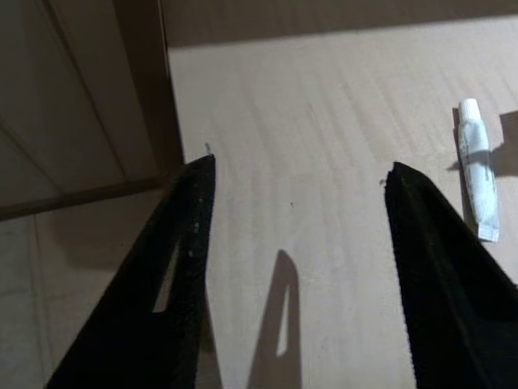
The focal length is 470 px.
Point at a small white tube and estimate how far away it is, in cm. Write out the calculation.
Pixel: (474, 139)
Endpoints: (465, 100), (489, 241)
Size in the image = √((489 − 465)² + (241 − 100)²) = 143 px
Real size ≈ 7.4 cm
Depth = focal length × real size / size in the image = 470 × 7.4 / 143 = 24.3 cm
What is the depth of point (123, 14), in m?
0.187
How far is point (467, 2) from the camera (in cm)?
27.6
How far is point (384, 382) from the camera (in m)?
0.207
